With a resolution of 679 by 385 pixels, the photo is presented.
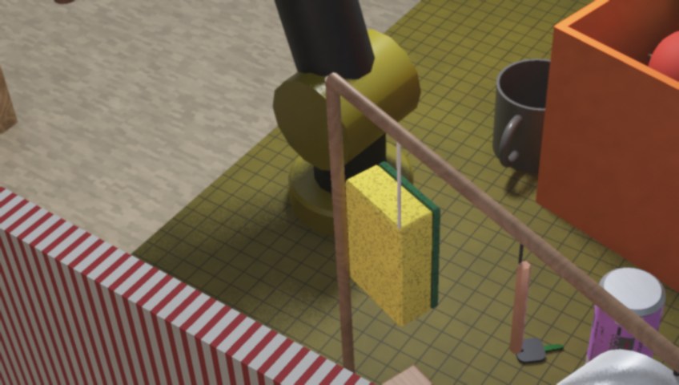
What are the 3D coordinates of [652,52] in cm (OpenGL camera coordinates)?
(32.9, 14.7, -115.1)

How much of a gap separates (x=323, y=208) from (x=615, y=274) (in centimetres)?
33.0

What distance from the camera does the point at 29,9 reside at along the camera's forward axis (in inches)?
104.02

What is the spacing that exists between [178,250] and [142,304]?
2.191 ft

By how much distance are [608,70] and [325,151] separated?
0.28 metres

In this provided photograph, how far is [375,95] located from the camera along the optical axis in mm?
1044

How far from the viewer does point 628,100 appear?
3.219 ft

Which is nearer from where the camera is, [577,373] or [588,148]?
[577,373]

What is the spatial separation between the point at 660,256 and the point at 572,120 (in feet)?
0.51

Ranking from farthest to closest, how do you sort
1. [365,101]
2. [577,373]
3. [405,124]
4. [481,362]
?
1. [405,124]
2. [481,362]
3. [365,101]
4. [577,373]

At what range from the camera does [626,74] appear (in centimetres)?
96.8

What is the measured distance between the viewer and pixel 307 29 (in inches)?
39.73

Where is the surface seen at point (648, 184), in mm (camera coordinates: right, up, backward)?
(286, 8, -1013)

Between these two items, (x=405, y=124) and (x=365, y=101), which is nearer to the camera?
(x=365, y=101)

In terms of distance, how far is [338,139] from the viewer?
2.401ft

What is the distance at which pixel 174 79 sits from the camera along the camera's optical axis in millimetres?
2402

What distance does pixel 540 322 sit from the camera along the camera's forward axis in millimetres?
1033

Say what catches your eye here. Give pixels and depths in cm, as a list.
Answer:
- sponge (390, 249): 73.4 cm
